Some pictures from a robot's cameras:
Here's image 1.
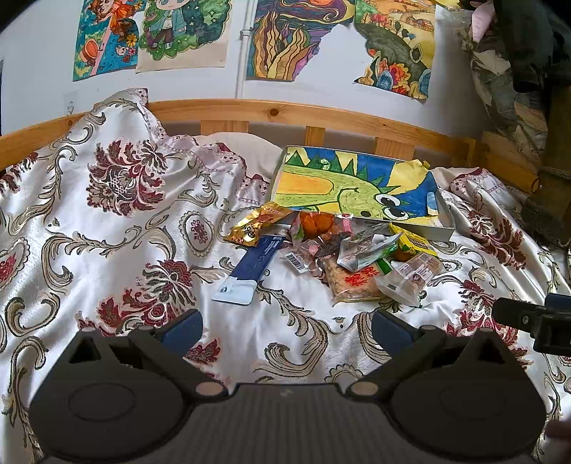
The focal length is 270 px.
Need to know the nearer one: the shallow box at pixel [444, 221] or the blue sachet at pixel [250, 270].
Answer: The shallow box at pixel [444, 221] and the blue sachet at pixel [250, 270] differ in depth, and the closer of them is the blue sachet.
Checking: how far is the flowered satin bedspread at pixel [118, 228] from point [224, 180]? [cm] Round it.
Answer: Straight-line distance, the flowered satin bedspread at pixel [118, 228] to point [224, 180]: 22 cm.
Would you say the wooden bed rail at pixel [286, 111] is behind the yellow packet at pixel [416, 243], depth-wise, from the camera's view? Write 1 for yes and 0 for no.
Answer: 1
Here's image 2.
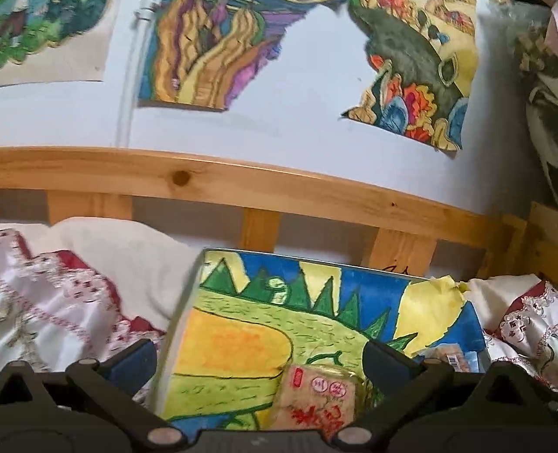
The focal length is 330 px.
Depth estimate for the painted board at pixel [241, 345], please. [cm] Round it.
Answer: The depth at the painted board at pixel [241, 345] is 31 cm.
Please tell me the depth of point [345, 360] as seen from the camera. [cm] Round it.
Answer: From the viewpoint of this photo, point [345, 360] is 32 cm away.
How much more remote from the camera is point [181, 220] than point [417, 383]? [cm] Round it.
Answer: Point [181, 220] sits deeper in the scene than point [417, 383], by 32 cm.
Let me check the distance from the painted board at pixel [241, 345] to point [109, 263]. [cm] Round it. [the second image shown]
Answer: The real-world distance between the painted board at pixel [241, 345] and point [109, 263] is approximately 17 cm.
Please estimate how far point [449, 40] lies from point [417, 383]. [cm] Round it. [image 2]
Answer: Going straight from point [449, 40] to point [417, 383] covers 57 cm.
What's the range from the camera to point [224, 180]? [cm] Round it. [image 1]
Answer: The depth at point [224, 180] is 48 cm.
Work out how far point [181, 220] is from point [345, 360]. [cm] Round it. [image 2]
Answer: The Euclidean distance from point [181, 220] to point [345, 360] measures 26 cm.
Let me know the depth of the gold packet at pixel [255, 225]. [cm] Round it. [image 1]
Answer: In camera coordinates, the gold packet at pixel [255, 225] has a depth of 40 cm.
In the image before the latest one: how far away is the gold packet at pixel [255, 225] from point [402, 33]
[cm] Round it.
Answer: The Euclidean distance from point [402, 33] to the gold packet at pixel [255, 225] measures 68 cm.
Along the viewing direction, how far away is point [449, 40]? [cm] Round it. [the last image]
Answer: The range from the camera to point [449, 40] is 43 cm.
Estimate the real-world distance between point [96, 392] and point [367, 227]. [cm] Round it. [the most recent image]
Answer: From point [96, 392] to point [367, 227] it is 42 cm.
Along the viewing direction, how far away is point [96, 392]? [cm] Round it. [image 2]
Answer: The depth of point [96, 392] is 7 cm.
